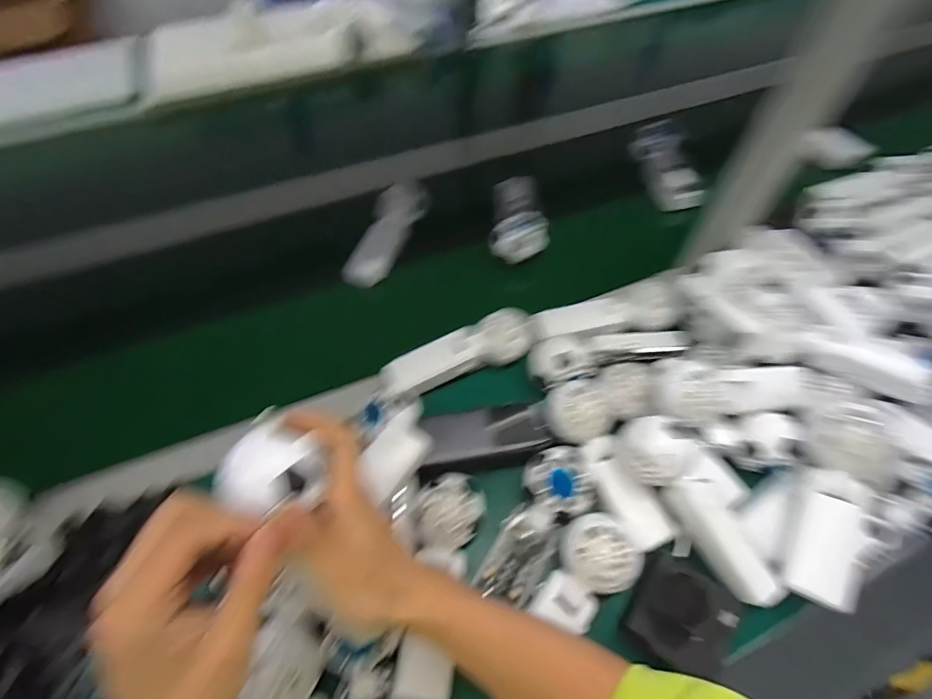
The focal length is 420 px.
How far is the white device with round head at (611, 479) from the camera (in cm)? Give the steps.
Endpoints: (564, 382), (653, 550)
Actual size ≈ 18.6 cm
Size in the image = √((653 - 564)² + (550 - 382)²) = 190 px
Distance = focal length · actual size / size in the image = 420 · 18.6 / 190 = 41.1 cm
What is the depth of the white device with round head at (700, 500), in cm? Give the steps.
Endpoints: (636, 418), (786, 596)
Actual size ≈ 20.9 cm
Size in the image = √((786 - 636)² + (596 - 418)²) = 233 px
Distance = focal length · actual size / size in the image = 420 · 20.9 / 233 = 37.7 cm
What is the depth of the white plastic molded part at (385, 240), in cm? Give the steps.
Endpoints: (416, 181), (353, 285)
Actual size ≈ 18.3 cm
Size in the image = √((416 - 353)² + (285 - 181)²) = 122 px
Distance = focal length · actual size / size in the image = 420 · 18.3 / 122 = 63.0 cm
